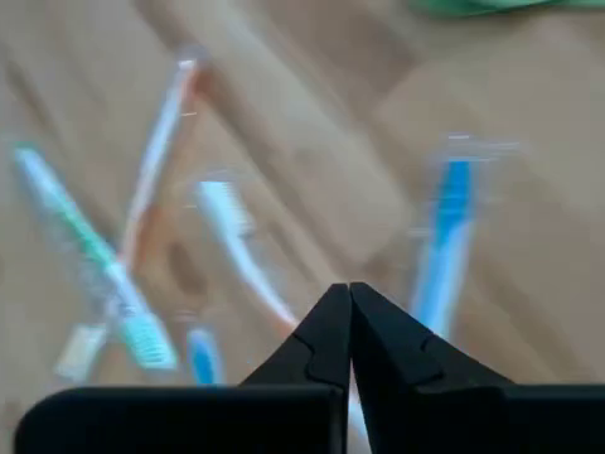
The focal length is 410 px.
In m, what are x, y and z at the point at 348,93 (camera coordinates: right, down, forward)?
(0.021, -0.060, 0.184)

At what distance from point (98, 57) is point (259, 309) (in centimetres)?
18.3

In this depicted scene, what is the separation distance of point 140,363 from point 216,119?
13.6cm

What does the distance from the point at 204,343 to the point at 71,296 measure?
9.7cm

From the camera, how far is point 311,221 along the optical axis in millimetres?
187

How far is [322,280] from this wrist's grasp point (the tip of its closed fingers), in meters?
0.075

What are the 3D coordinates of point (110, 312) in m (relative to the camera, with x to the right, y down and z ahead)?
(-0.107, 0.047, 0.229)

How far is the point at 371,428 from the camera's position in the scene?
0.080 metres

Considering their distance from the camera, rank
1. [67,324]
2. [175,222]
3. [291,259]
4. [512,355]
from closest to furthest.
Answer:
1. [512,355]
2. [291,259]
3. [175,222]
4. [67,324]

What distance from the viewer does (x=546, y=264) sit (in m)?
0.148

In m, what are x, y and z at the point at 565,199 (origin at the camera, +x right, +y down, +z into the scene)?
(0.098, -0.010, 0.147)

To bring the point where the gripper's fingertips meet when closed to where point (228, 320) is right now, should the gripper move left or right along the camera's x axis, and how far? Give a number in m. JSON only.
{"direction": "left", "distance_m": 0.050}

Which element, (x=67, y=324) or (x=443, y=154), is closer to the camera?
(x=443, y=154)

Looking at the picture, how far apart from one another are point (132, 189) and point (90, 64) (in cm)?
8.9

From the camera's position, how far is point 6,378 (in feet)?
0.865

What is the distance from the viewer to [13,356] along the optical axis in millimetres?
263

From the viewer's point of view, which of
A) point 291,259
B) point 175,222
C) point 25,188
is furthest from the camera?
point 25,188

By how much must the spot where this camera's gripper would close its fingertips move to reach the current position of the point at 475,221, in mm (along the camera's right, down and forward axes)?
(55, -21, 51)

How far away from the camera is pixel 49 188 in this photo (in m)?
0.257

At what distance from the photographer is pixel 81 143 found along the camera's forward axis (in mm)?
250

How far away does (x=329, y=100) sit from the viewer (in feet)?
0.616

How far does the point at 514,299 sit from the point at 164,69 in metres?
0.209

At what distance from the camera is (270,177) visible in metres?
0.197

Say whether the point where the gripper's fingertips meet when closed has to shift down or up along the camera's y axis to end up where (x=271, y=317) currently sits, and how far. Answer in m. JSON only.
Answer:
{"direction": "down", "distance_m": 0.024}

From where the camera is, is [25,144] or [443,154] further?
[25,144]

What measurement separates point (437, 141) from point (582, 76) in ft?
0.185

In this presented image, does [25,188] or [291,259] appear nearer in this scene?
[291,259]
